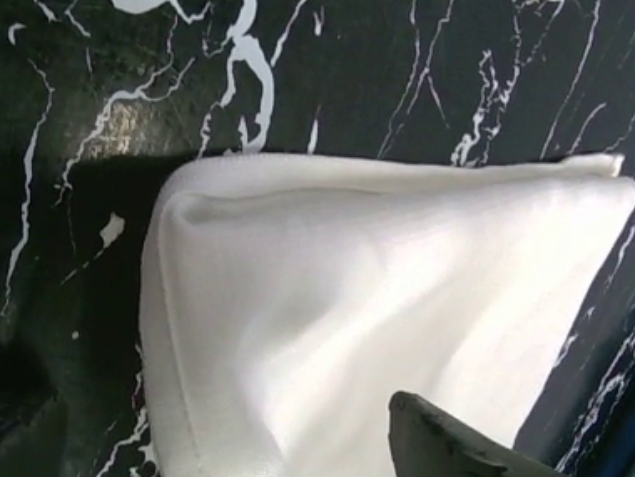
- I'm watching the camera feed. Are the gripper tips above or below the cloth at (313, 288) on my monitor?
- The gripper tips appear below the cloth at (313, 288) in the 2D image.
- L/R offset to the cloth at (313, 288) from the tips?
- I need to move sideways to line up with the cloth at (313, 288), and the move is 2 centimetres right.
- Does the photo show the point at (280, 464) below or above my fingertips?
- The point at (280, 464) appears below the fingertips in the photo.
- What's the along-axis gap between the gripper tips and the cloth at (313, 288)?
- To be level with the cloth at (313, 288), the gripper must still advance 4 centimetres.
